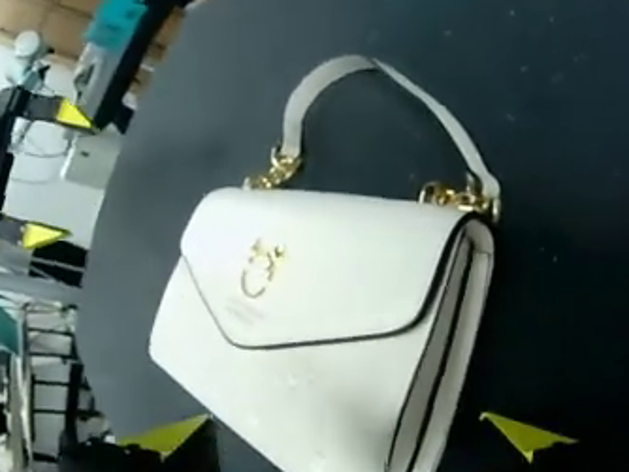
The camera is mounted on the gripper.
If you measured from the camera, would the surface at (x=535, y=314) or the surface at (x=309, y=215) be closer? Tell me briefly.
Looks like the surface at (x=535, y=314).

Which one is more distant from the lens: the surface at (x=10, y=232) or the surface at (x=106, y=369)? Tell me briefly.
The surface at (x=106, y=369) is the farther one.

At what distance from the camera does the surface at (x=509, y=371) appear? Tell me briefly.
It's 15.3 cm away.

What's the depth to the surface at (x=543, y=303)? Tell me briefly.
I'd estimate 15.2 cm.

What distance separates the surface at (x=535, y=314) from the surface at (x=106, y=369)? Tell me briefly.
Just about 53.3 cm.

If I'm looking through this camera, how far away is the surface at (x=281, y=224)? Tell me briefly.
Roughly 20.1 cm.

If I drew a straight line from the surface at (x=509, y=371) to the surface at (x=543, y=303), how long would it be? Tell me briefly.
Approximately 3.4 cm.

